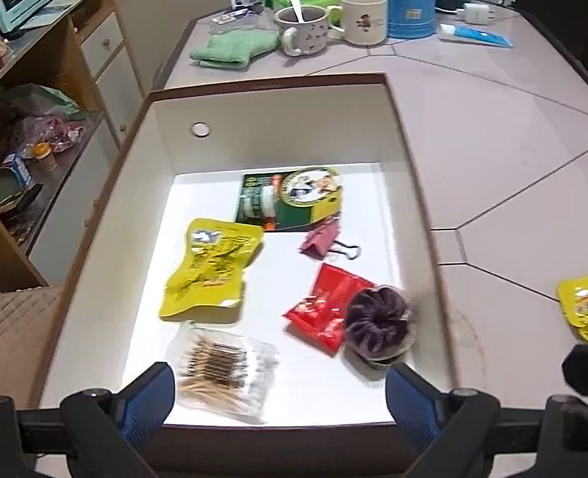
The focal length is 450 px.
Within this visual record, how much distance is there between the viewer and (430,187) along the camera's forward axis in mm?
486

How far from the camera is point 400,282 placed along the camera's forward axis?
0.400 metres

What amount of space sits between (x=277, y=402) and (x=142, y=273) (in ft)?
0.598

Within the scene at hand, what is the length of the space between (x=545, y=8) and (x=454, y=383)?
1173mm

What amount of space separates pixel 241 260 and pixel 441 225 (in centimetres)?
20.4

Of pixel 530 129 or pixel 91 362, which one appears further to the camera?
pixel 530 129

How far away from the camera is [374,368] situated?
1.139ft

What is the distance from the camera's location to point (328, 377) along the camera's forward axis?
13.64 inches

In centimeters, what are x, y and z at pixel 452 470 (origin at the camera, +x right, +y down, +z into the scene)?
(2.7, 3.9, 6.7)

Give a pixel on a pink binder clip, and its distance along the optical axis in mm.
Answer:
(324, 244), 426 mm

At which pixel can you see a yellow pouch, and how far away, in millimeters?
[209, 269], 405 millimeters

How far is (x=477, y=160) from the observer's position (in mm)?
513

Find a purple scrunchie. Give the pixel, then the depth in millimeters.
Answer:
(377, 323), 334 millimeters

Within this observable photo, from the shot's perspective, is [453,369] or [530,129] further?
[530,129]

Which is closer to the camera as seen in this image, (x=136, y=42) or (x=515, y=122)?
(x=515, y=122)

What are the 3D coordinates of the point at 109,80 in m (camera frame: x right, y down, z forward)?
(-0.583, -0.511, 1.302)

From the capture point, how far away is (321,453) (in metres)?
0.237

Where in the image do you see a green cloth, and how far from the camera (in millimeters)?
[234, 46], 711 millimeters

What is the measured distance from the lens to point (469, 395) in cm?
10.1

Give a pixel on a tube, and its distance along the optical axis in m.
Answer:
(474, 36), 0.716 m

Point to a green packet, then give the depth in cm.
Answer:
(291, 193), 48.4 cm

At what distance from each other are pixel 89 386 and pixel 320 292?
202 mm

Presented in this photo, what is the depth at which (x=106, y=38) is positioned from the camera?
4.154 ft
